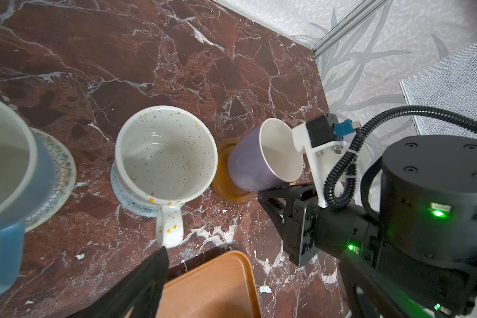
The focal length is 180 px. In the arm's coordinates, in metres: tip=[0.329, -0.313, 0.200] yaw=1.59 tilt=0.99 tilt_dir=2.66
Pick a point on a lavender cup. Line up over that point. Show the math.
Lavender cup: at (265, 161)
Where the gripper would land: (167, 242)
Offset right in the picture ≈ 0.072 m
Offset up in the picture ≈ 0.087 m
Picture right, in the arm's axes = (cos(yaw), sin(yaw)) = (cos(1.59), sin(1.59)) = (-0.019, 1.000)
Picture up, in the arm's axes = (-sin(yaw), cos(yaw)) = (-1.000, -0.019)
Move = offset right × picture right + offset up × picture up = 0.072 × (-0.019, 1.000) + 0.087 × (-1.000, -0.019) = (-0.088, 0.070) m
Target = tip + move = (0.329, -0.313) + (-0.088, 0.070) = (0.241, -0.243) m
Length of the move = √((-0.088)² + 0.070²) = 0.112 m
Lined up already (within 0.02 m)? 0.112 ≥ 0.02, so no
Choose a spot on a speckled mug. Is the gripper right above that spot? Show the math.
Speckled mug: at (165, 147)
Where the gripper would land: (167, 242)
Offset right in the picture ≈ -0.025 m
Offset up in the picture ≈ 0.115 m
Picture right, in the arm's axes = (cos(yaw), sin(yaw)) = (cos(1.59), sin(1.59)) = (-0.019, 1.000)
Picture up, in the arm's axes = (-sin(yaw), cos(yaw)) = (-1.000, -0.019)
Move = offset right × picture right + offset up × picture up = -0.025 × (-0.019, 1.000) + 0.115 × (-1.000, -0.019) = (-0.115, -0.027) m
Target = tip + move = (0.329, -0.313) + (-0.115, -0.027) = (0.214, -0.340) m
Length of the move = √((-0.115)² + (-0.027)²) = 0.118 m
Lined up (within 0.02 m)? 0.118 ≥ 0.02, so no
